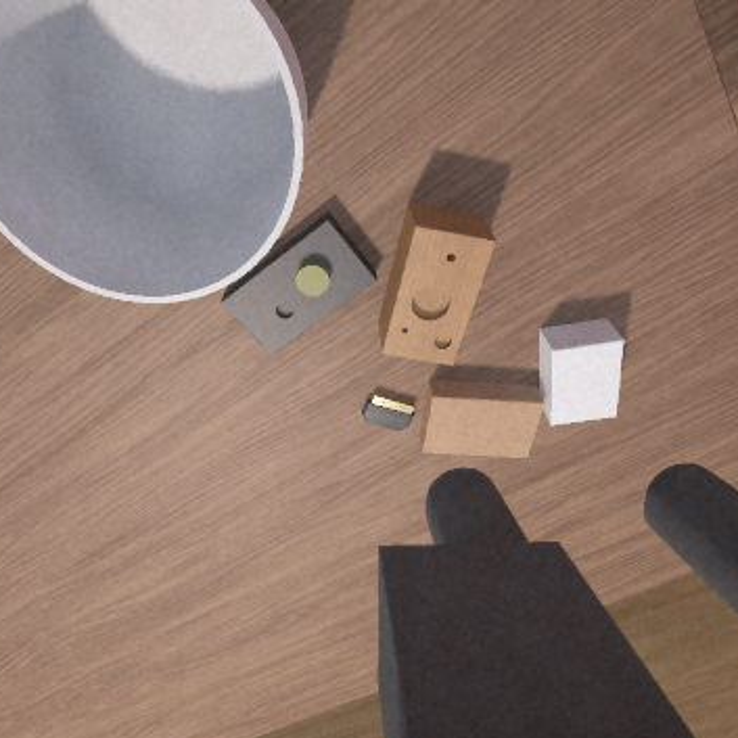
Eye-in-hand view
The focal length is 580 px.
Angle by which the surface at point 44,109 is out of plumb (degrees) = 6
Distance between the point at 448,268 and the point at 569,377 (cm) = 12.3
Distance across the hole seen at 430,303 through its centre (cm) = 2.3
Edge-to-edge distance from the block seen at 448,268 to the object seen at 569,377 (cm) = 6.4
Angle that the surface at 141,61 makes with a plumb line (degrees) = 90
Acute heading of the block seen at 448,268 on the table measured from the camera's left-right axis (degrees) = 78
